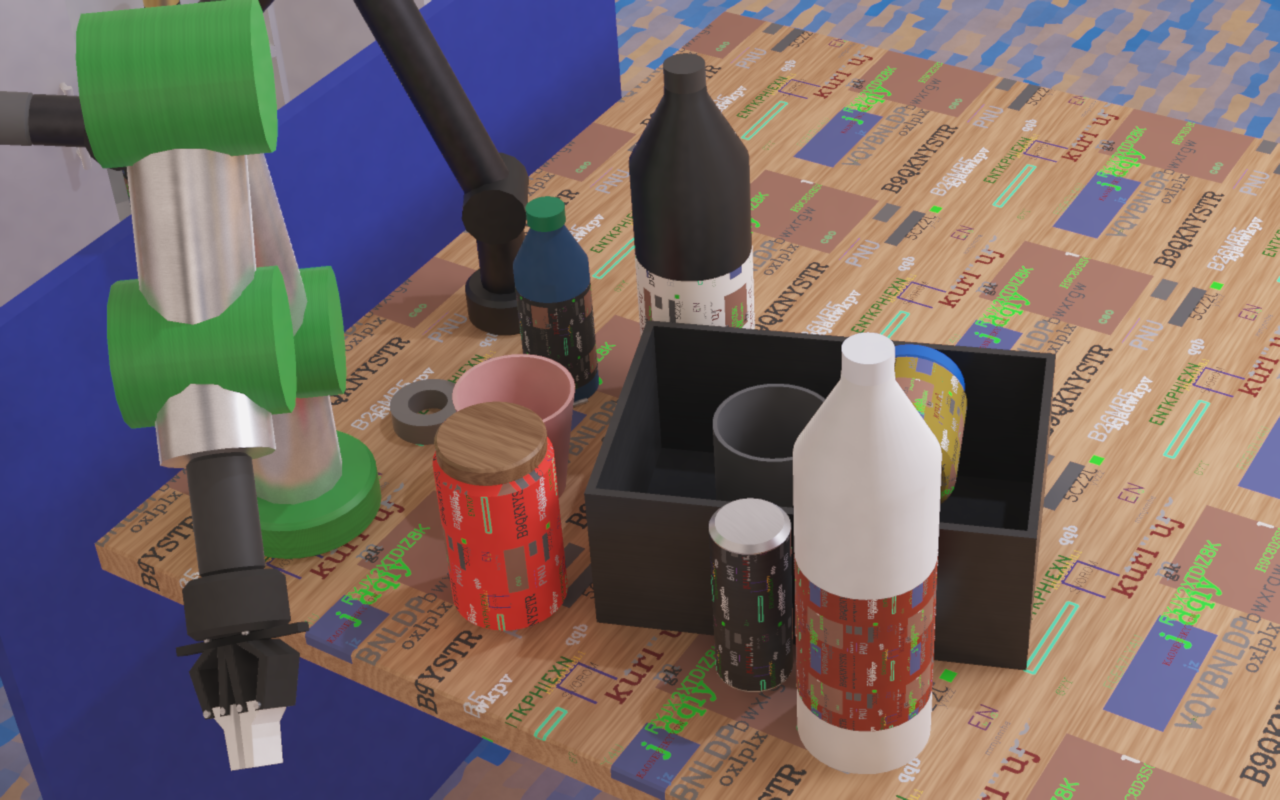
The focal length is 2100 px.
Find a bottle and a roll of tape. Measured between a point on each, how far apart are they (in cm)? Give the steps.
Bottle: at (556, 295), depth ≈ 161.7 cm
Roll of tape: at (418, 402), depth ≈ 168.3 cm
Difference in the image plane ≈ 14.0 cm
Depth difference = 168.3 - 161.7 = 6.6 cm
Straight-line distance = √(difference in the image plane² + depth difference²) = √(14.0² + 6.6²) = 15.5 cm
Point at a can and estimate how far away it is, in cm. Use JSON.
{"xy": [752, 594], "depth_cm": 136.3}
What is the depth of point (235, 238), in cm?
125.8
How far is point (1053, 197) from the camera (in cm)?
188.2
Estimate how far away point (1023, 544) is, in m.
1.357
